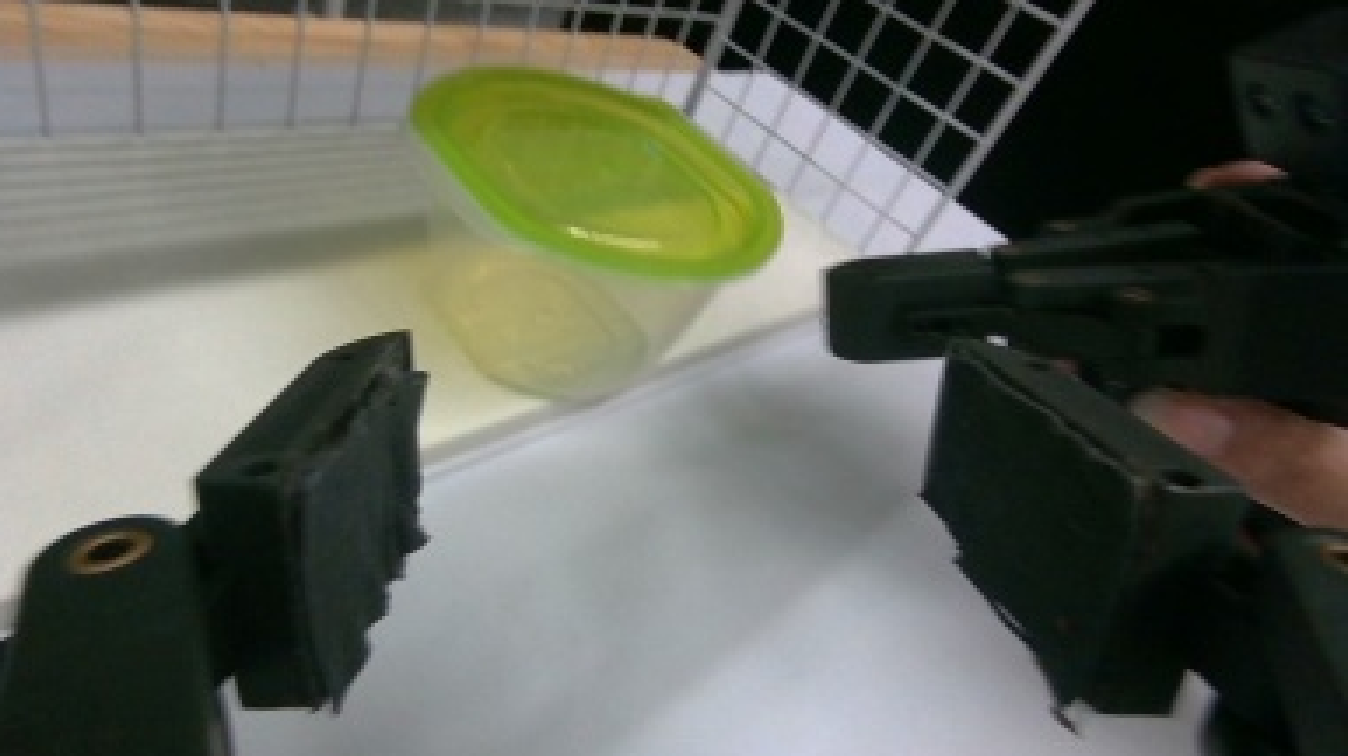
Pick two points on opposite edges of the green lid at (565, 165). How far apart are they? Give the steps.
True span ≈ 10.4 cm
Edge pixels: (415, 125), (780, 224)
Apparent span = √((780 - 415)² + (224 - 125)²) = 378 px
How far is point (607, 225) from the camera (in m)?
0.223
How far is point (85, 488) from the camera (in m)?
0.160
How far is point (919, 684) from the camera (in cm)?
21.5
